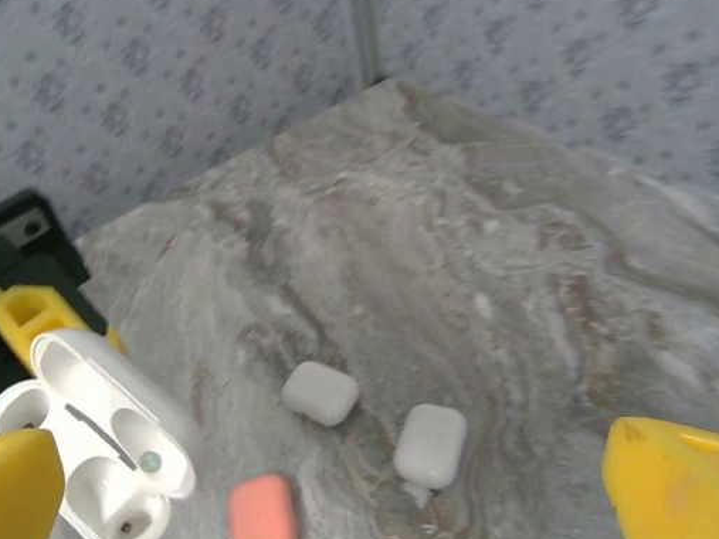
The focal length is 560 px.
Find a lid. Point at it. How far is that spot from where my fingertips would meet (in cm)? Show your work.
Where the fingertips would meet: at (332, 450), depth ≈ 9.3 cm
Lid: at (77, 366), depth ≈ 14.9 cm
Ahead = object depth - fingertip depth = 14.9 - 9.3 = 5.6 cm
Right of the fingertips ≈ -6.9 cm
Down from the fingertips ≈ -0.1 cm
Total distance = √(ahead² + right² + down²) = √(5.6² + (-6.9)² + (-0.1)²) = 8.9 cm
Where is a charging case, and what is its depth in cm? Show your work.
Location: (128, 444)
Opposite edges: (28, 380), (169, 506)
Apparent size = √((169 - 28)² + (506 - 380)²) = 189 px
Actual size ≈ 5.4 cm
Distance = focal length · actual size / apparent size = 560 · 5.4 / 189 = 16.0 cm
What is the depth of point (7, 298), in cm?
17.6
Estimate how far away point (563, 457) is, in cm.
38.3
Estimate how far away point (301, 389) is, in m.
0.45
